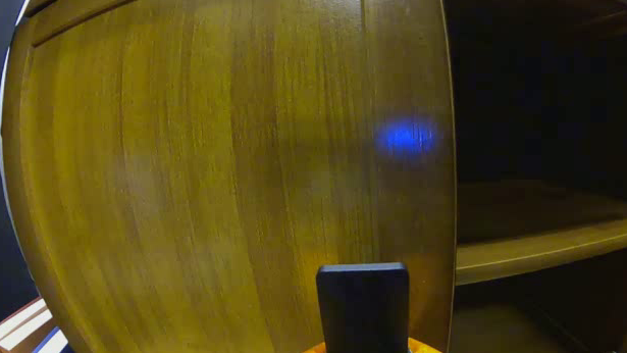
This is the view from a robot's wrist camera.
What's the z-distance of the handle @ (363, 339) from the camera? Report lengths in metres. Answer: 0.110 metres.
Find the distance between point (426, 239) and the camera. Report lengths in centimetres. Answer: 13.2 centimetres.
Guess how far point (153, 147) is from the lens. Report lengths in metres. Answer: 0.143 metres.
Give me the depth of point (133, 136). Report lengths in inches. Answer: 5.6 inches.
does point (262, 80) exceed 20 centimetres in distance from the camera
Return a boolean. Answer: False
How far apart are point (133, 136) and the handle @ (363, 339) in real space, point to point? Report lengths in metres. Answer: 0.146 metres.
